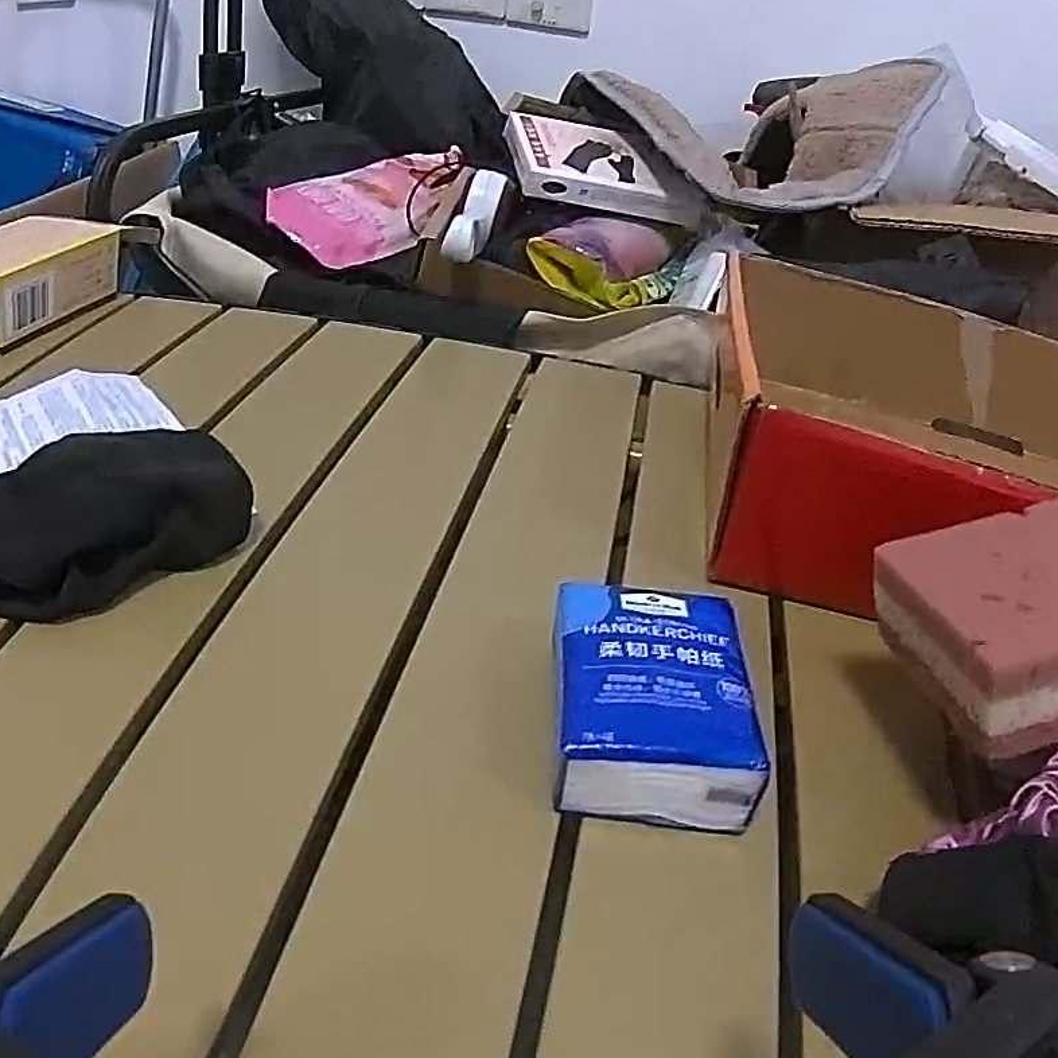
- If my eyes are on the crumpled black knit sock located at column 89, row 524 and I'm where the camera is, should I glance left or right to spot the blue handkerchief tissue pack? Return JSON.
- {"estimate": "right"}
- After spinning the image a full circle, would the crumpled black knit sock located at column 89, row 524 lie right or left of centre? Return JSON.
- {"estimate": "left"}
